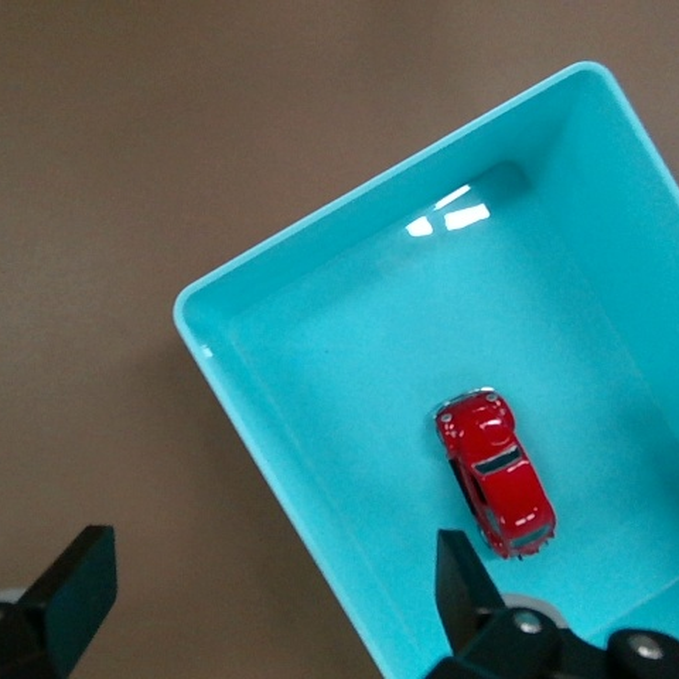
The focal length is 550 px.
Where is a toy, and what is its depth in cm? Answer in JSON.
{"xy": [498, 474], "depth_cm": 32.1}
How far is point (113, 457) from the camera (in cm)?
35.2
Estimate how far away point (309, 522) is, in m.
0.269
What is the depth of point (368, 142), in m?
0.358
